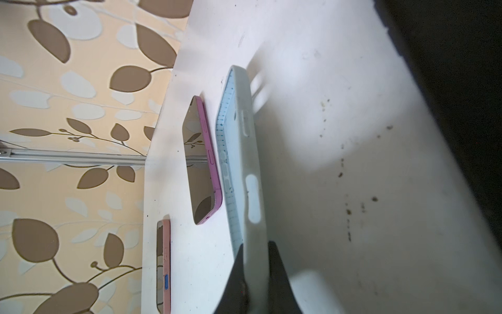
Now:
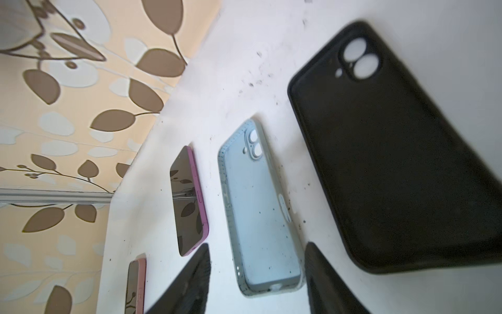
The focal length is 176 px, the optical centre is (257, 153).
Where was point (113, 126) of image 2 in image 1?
[131, 86]
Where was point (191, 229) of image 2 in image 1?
[203, 196]
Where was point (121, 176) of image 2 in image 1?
[150, 139]
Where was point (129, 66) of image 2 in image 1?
[131, 6]
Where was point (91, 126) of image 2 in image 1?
[110, 87]
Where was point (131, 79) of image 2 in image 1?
[137, 25]
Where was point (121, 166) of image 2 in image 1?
[148, 129]
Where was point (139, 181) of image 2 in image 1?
[162, 144]
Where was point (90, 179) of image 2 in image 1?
[124, 142]
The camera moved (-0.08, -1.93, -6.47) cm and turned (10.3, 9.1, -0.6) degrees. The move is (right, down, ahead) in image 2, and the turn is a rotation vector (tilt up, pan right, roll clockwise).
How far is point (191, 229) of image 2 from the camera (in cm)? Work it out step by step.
In image 1: (203, 196)
Lens distortion: small
Without the rotation = (203, 196) rotated by (-10.3, -9.1, 0.6) degrees = (165, 235)
Disparity in x = 165 - 191 = -26 px
Pixels from centre = 165 - 257 = -92 px
Depth = (focal length · move right - pixels from centre · move ahead) / disparity = (176 · (-0.08) - (-92) · (-6.47)) / (-26) = (-14.08 - 595.24) / (-26) = -609.32 / (-26) = 23.4 cm
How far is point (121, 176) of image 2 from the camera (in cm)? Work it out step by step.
In image 1: (150, 139)
Lens distortion: small
Without the rotation = (150, 139) rotated by (-10.3, -9.1, 0.6) degrees = (107, 170)
Disparity in x = 107 - 121 = -14 px
Pixels from centre = 107 - 257 = -150 px
Depth = (focal length · move right - pixels from centre · move ahead) / disparity = (176 · (-0.08) - (-150) · (-6.47)) / (-14) = (-14.08 - 970.5) / (-14) = -984.58 / (-14) = 70.3 cm
